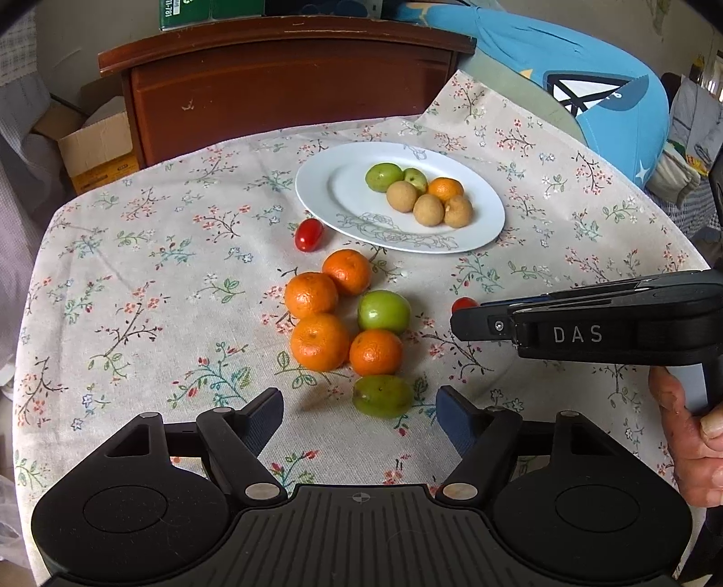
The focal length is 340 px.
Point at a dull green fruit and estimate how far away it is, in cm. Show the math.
Position in the image: (382, 396)
Edges: (352, 397), (413, 397)
Apparent size = 413 - 352 = 61 px
Physical size ≈ 3.2 cm
Depth = focal length × physical size / apparent size = 340 × 3.2 / 61 = 17.8 cm
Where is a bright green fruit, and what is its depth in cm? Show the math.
Position in the image: (384, 312)
Edges: (357, 308), (411, 315)
Apparent size = √((411 - 357)² + (315 - 308)²) = 54 px
Physical size ≈ 3.2 cm
Depth = focal length × physical size / apparent size = 340 × 3.2 / 54 = 20.1 cm
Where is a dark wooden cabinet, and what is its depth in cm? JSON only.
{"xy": [289, 86], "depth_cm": 34.0}
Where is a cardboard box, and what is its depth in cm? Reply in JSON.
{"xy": [97, 151], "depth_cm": 34.8}
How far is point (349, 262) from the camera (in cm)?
21.7
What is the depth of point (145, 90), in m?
0.254
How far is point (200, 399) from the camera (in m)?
0.170
